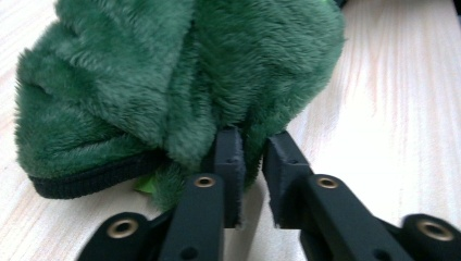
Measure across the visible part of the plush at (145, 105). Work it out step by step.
Actual span ≈ 10.2 cm
Endpoints: (17, 105), (306, 105)
Span in pixels = 306 - 17 = 289 px
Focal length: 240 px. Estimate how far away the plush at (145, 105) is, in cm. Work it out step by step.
Distance = focal length * actual span / span in pixels = 240 * 10.2 / 289 = 8.5 cm
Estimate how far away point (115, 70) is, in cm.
7.8
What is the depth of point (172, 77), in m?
0.083
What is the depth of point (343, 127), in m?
0.135
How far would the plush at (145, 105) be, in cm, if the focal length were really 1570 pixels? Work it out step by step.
Distance = focal length * actual span / span in pixels = 1570 * 10.2 / 289 = 55.4 cm
